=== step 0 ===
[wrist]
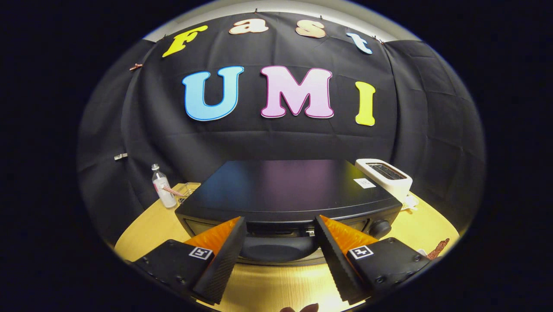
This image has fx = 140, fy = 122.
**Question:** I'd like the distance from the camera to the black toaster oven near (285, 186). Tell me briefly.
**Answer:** Close to 8.7 inches.

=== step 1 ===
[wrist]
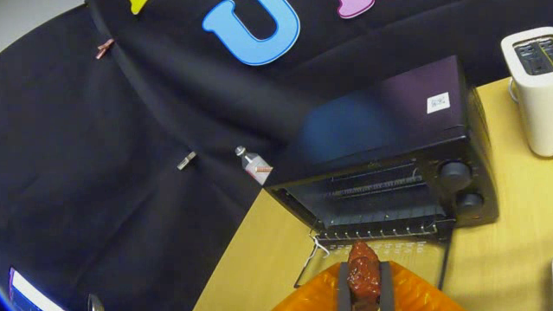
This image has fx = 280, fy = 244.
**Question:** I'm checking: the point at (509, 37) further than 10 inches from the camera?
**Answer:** yes

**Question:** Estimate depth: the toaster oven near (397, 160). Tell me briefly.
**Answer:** 11.5 inches.

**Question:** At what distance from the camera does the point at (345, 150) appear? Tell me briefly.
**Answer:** Roughly 14.4 inches from the viewpoint.

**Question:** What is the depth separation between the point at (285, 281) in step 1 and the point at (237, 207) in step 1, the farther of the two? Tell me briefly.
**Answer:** Around 29.3 inches, I think.

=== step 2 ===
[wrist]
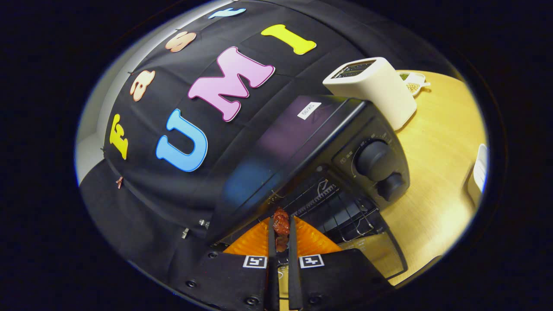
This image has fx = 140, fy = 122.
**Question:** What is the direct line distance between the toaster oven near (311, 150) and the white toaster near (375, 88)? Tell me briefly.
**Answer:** It's about 8.2 inches.

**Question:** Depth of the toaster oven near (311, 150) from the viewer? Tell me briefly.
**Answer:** 4.1 inches or so.

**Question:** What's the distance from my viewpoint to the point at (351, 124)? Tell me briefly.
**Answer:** Its depth is about 3.5 inches.

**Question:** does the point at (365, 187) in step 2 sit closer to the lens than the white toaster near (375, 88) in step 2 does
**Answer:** yes

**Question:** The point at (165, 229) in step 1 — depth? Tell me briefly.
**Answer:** Around 42.0 inches.

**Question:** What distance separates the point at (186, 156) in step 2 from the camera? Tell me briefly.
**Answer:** About 25.4 inches from the camera.

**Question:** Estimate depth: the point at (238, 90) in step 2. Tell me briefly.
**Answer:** That's 21.6 inches.

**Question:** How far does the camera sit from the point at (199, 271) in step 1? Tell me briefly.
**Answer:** Looks like 42.4 inches.

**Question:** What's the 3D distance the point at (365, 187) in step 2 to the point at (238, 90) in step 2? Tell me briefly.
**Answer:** ~25.6 inches

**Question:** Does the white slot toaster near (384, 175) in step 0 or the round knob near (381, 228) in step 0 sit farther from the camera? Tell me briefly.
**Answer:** Looks like the white slot toaster.

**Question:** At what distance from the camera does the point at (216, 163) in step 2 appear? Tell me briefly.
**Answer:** About 27.0 inches.

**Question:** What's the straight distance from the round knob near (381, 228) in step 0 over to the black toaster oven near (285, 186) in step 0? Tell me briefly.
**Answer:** Around 6.7 inches.

